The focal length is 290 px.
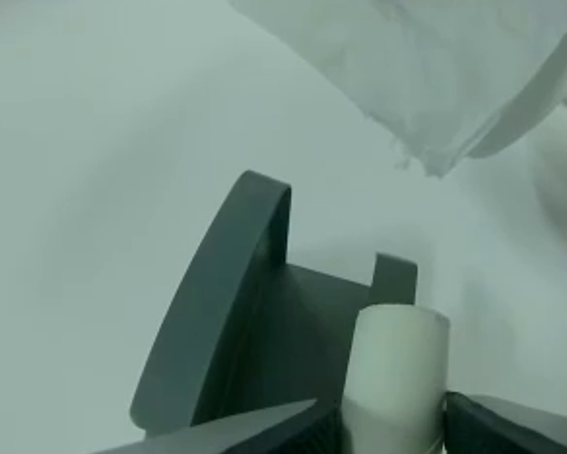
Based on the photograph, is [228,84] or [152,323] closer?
[152,323]

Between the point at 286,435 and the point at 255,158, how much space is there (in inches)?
9.11

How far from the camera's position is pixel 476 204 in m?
0.245

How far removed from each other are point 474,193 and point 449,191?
0.099 ft

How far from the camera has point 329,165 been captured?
265 mm

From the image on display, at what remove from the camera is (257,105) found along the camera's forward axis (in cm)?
30.5

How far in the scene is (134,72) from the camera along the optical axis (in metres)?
0.337

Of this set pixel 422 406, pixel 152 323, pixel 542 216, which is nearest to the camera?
pixel 422 406

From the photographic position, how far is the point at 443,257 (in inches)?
8.71

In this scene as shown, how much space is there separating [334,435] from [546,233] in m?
0.300

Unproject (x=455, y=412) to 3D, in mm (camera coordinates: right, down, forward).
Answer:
(53, 62, 74)

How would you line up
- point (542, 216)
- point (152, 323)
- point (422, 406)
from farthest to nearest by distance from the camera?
1. point (542, 216)
2. point (152, 323)
3. point (422, 406)

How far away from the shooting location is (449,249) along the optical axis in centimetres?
22.5

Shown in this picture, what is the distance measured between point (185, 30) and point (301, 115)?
0.249 m

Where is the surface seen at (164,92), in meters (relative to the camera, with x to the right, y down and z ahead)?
(-0.134, -0.144, 0.315)

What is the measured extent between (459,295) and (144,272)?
0.782 feet

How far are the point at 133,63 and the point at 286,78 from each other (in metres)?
0.196

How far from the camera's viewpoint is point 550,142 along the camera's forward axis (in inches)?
10.34

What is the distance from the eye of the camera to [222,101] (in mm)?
307

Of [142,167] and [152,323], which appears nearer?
[152,323]

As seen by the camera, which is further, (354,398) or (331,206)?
(331,206)

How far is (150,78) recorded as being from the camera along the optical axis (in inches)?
13.01

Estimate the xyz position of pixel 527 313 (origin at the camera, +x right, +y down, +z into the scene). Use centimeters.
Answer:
(21.0, 7.6, 19.1)
